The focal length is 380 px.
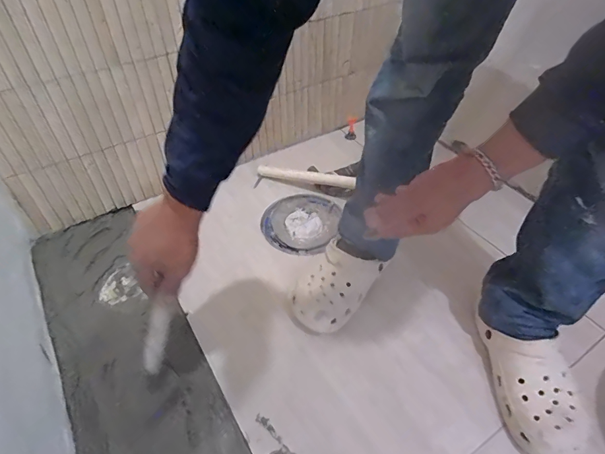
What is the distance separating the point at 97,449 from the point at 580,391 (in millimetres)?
703

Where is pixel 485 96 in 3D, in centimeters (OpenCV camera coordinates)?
(39.4, -28.1, 82.6)

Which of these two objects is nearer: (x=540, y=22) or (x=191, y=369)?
(x=191, y=369)

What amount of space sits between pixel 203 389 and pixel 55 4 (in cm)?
66.6

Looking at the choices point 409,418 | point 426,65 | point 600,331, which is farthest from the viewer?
point 600,331

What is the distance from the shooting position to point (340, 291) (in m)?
0.672

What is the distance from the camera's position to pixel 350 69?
3.308ft

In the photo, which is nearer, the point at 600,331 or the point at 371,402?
the point at 371,402

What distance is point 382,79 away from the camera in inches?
22.16

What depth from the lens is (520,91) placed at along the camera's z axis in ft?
2.595

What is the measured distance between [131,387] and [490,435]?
0.545 metres

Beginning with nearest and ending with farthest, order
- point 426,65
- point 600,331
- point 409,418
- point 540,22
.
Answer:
point 426,65 → point 409,418 → point 600,331 → point 540,22

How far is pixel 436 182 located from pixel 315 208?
528 millimetres

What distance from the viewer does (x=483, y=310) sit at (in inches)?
23.61

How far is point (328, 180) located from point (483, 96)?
0.383m

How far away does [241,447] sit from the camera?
1.848 feet

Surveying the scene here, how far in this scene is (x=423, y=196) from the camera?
388 mm

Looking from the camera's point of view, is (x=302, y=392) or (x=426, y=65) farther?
(x=302, y=392)

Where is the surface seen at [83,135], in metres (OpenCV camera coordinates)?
(-0.432, -0.181, 0.755)

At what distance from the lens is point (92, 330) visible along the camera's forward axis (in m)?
0.684

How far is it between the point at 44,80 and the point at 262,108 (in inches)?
20.09

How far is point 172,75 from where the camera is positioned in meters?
0.776

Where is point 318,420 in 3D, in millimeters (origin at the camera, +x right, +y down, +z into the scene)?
(24, 290, 579)
